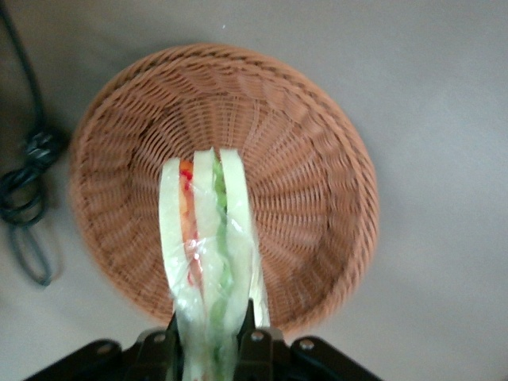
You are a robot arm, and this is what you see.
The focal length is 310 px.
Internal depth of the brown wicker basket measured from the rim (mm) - 40 mm
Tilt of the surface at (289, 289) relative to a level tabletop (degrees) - 48 deg
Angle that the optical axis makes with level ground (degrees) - 69 deg
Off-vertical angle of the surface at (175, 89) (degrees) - 33 deg
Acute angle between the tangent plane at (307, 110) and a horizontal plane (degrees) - 61 deg
